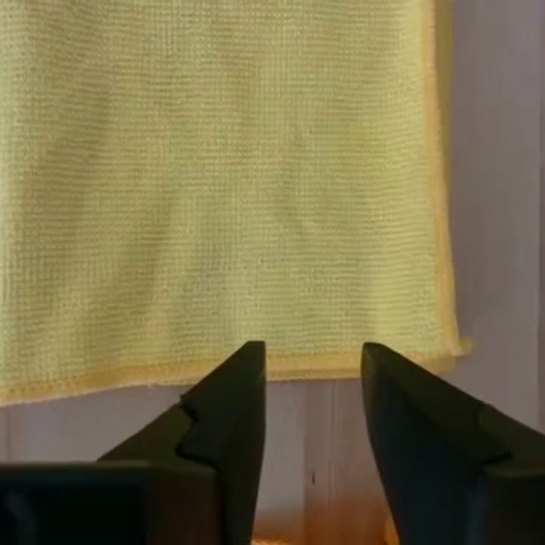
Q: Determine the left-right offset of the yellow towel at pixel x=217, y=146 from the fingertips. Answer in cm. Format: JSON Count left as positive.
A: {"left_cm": 2.7}
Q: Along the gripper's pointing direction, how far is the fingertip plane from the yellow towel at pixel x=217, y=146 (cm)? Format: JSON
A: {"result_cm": 6.3}
